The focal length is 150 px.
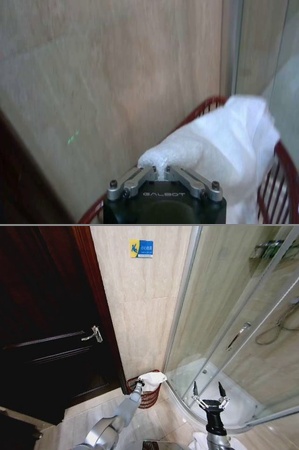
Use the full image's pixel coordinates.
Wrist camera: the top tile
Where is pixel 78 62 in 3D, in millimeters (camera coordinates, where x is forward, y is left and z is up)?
(215, 106, 55)

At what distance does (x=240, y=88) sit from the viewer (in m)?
0.44

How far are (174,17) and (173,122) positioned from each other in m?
0.17

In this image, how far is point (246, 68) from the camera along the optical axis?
16.17 inches

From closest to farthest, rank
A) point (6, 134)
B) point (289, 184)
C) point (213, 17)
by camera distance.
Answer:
point (6, 134) → point (289, 184) → point (213, 17)

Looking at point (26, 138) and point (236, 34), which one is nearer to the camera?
point (26, 138)

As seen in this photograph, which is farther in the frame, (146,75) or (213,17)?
(213,17)

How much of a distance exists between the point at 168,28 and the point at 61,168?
265 millimetres

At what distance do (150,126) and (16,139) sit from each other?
220 millimetres

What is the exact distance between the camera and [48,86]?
0.20 metres

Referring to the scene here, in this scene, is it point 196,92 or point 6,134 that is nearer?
point 6,134

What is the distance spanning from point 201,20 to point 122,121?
0.24 m

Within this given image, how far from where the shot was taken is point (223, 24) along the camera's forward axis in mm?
392

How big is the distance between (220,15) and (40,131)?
1.367 ft

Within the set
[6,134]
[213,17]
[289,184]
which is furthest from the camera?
[213,17]

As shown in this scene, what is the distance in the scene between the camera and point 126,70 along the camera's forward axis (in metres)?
0.26

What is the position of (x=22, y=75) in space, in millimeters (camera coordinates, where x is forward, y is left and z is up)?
(183, 159, 35)

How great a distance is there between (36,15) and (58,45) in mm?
31

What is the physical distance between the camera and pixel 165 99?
1.112ft

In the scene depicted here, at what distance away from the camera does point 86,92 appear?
0.23 metres

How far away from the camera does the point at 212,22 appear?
36.3 cm

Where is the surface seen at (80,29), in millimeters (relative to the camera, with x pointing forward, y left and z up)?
(207, 99, 87)

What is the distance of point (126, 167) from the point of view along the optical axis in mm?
321
